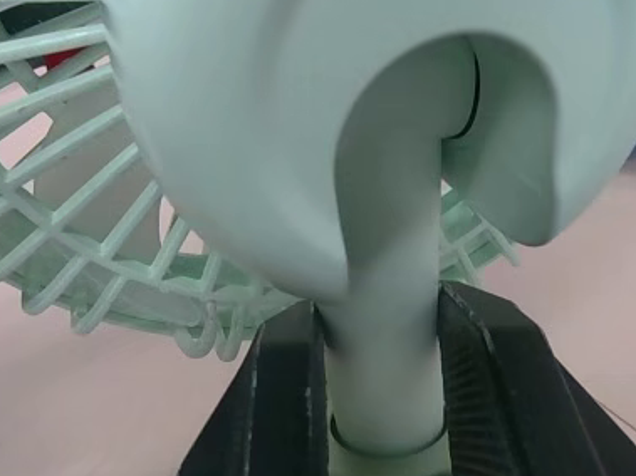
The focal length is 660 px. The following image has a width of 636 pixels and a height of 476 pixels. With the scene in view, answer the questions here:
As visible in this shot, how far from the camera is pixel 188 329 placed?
0.333 feet

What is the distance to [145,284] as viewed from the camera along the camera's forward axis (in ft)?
0.304

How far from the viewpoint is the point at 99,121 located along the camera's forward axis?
0.280ft

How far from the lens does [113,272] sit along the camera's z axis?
8.9 cm

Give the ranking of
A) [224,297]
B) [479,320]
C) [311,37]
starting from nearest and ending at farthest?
[311,37] < [479,320] < [224,297]

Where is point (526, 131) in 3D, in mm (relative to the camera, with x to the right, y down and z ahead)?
(19, -10, 62)

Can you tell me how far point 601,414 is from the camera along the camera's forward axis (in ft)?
0.214

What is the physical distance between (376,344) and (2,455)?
221 mm

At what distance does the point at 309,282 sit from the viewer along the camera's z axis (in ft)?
0.202

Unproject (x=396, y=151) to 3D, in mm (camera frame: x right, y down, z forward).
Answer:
(8, -9, 69)

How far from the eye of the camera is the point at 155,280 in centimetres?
9.2

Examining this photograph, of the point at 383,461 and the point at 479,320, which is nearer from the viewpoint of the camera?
the point at 479,320

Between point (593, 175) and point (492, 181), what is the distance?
1.0cm

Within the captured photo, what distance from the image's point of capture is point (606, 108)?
0.194 ft

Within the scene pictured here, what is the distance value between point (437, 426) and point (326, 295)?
0.155 feet

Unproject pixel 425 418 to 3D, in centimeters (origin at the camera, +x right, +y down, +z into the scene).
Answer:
(1.6, 2.7, 9.8)

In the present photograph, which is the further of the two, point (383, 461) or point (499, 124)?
point (383, 461)

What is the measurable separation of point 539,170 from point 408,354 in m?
0.037

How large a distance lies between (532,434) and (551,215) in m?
0.021

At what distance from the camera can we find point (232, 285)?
0.325 ft

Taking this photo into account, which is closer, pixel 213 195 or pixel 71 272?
pixel 213 195

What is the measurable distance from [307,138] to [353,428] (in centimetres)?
5.7

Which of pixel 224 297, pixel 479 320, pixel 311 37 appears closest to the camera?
pixel 311 37
